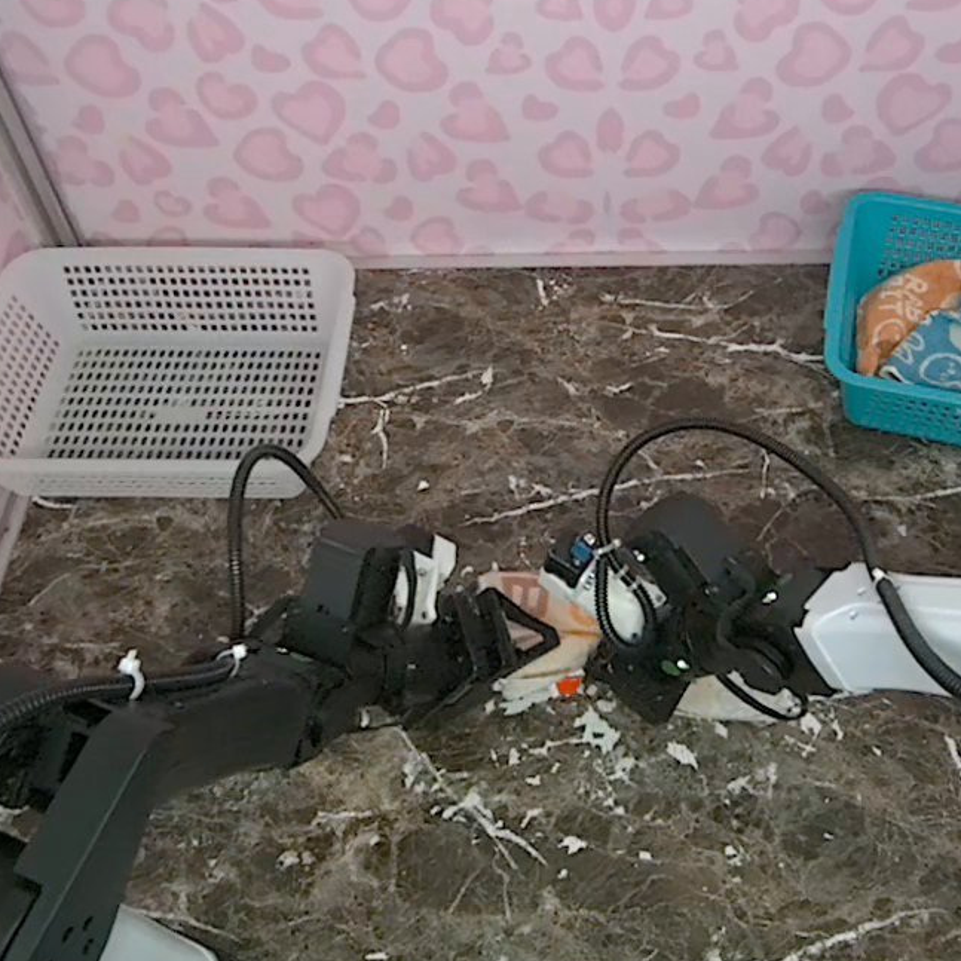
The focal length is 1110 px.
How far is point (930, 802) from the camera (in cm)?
86.0
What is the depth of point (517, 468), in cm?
106.1
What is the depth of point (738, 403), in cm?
111.0
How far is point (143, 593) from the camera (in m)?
0.980
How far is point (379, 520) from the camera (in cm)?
102.1
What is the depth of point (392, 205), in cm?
121.5
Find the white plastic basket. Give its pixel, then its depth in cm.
(69, 372), 112.7 cm
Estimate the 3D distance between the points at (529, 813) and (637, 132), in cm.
66.0
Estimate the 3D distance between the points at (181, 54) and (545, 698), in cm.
68.6
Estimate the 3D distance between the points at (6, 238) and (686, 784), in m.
0.850
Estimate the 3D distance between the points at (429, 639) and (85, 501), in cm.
42.5
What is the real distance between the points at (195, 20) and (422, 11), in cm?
21.3
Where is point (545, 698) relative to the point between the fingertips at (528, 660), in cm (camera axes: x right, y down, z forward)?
1.4, 3.5, 1.4
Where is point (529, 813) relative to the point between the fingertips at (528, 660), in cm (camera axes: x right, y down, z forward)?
0.2, 10.8, -3.8
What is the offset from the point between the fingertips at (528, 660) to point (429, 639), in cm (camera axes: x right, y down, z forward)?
-7.0, -3.8, -8.3
